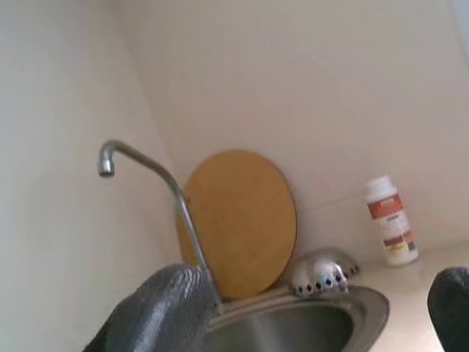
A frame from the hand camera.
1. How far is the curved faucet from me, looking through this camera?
0.661 metres
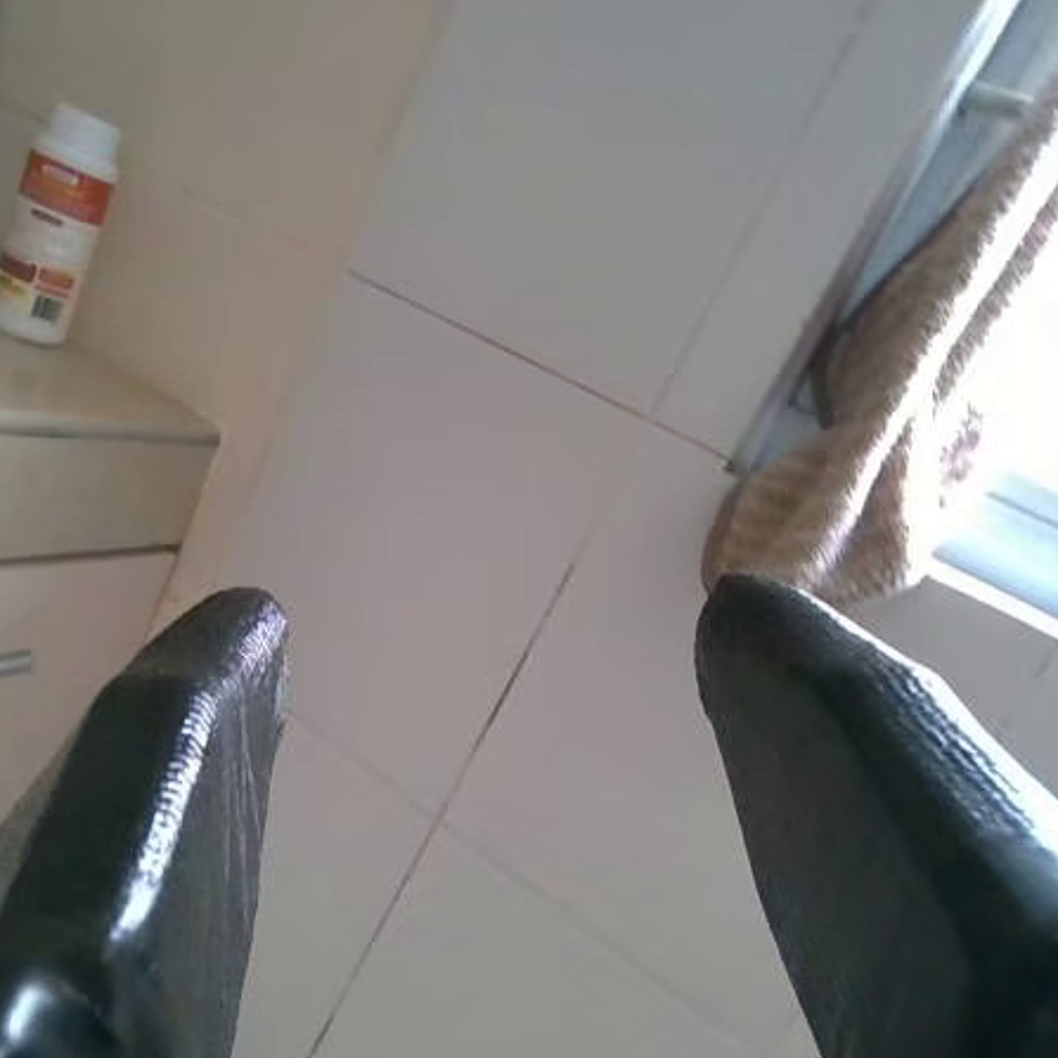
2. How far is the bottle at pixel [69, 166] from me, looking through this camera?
0.553 metres
